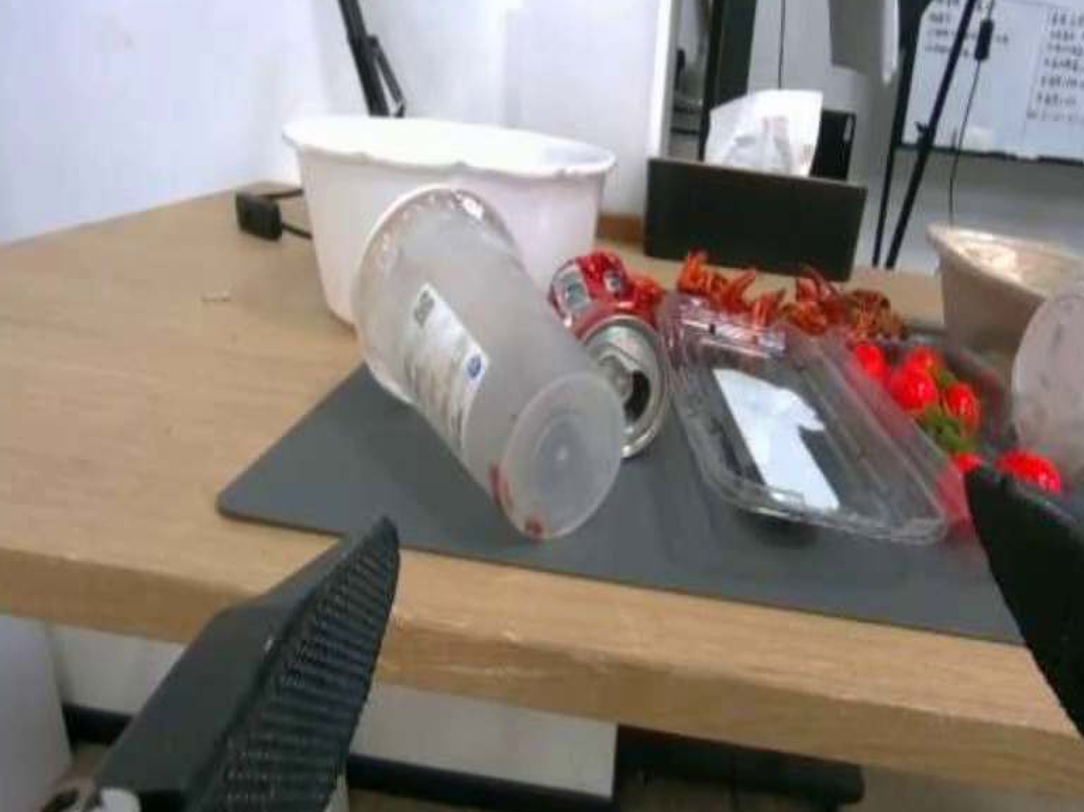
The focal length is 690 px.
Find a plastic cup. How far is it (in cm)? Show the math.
Location: (463, 337)
Edges: (417, 409), (557, 318)
Apparent size = √((557 - 417)² + (409 - 318)²) = 167 px
True size ≈ 6.6 cm
Distance from the camera = focal length × true size / apparent size = 690 × 6.6 / 167 = 27.3 cm
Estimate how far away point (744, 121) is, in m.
0.72
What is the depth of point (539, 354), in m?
0.25
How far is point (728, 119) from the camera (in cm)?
73.3
